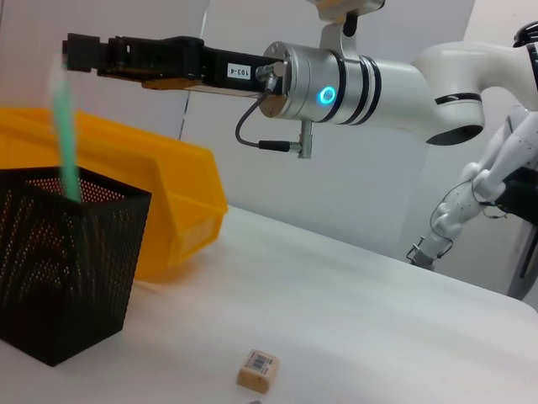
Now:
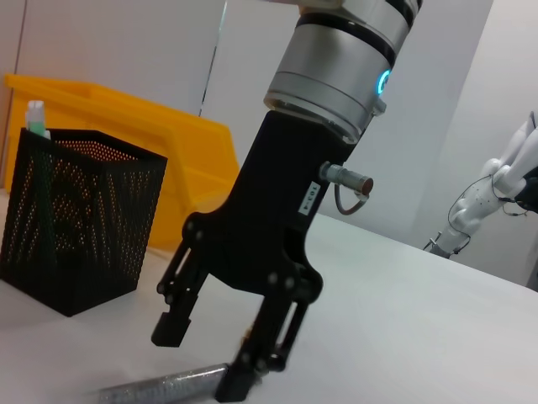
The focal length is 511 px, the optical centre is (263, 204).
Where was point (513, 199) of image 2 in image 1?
[493, 203]
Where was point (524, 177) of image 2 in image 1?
[503, 180]
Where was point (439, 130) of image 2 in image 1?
[421, 143]
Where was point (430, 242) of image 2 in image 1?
[413, 248]
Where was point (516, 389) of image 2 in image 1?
out of view
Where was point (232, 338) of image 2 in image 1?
[225, 377]
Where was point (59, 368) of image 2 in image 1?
out of view
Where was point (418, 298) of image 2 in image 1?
[409, 317]
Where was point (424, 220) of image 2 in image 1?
[407, 226]
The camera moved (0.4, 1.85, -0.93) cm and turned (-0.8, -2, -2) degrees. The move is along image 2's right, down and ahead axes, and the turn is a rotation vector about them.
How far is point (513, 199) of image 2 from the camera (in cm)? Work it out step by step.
In image 1: (493, 203)
Lens distortion: small
Corrected for the turn = (493, 203) rotated by (0.8, 2, 2) degrees = (515, 204)
Parallax in y = 204 - 199 = 5 px, too small to triangulate
Depth by eye ≈ 185.5 cm
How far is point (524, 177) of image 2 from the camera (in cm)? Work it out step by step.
In image 1: (503, 180)
Lens distortion: small
Corrected for the turn = (503, 180) rotated by (0.8, 2, 2) degrees = (526, 181)
Parallax in y = 181 - 177 = 4 px, too small to triangulate
Depth by eye ≈ 185.1 cm
